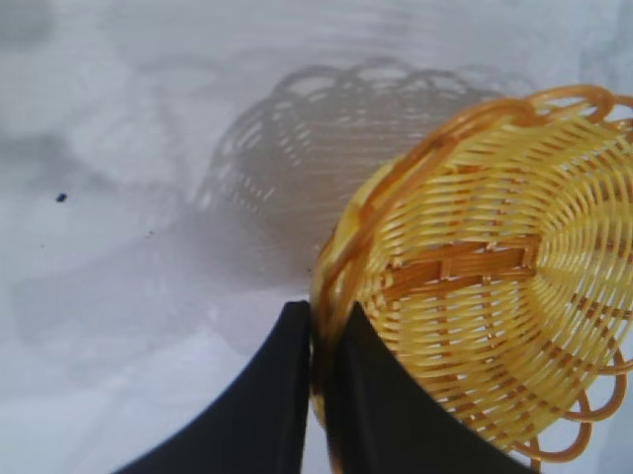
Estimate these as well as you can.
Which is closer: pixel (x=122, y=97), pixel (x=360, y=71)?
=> pixel (x=122, y=97)
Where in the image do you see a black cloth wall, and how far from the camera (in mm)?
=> Not in this picture
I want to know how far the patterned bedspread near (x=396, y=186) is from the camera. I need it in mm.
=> Not in view
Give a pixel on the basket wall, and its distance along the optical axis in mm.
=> (x=475, y=286), 189 mm
